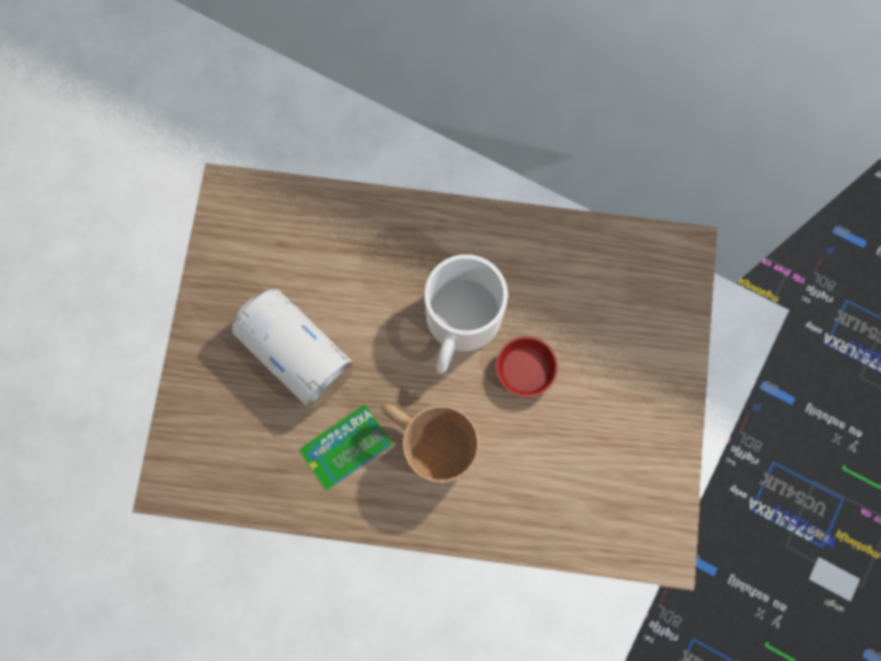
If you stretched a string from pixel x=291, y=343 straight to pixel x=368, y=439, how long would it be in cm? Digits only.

13

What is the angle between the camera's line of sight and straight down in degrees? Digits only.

13

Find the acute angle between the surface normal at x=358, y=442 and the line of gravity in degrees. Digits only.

0

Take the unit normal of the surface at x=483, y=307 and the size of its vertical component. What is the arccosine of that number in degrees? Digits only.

0

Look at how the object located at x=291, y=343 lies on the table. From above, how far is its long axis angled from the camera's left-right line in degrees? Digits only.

44

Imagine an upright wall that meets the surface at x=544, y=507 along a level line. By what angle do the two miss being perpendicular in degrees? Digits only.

0

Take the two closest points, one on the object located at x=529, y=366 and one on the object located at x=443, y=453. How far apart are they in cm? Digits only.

6

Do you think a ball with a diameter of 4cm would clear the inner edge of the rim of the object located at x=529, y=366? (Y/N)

Y

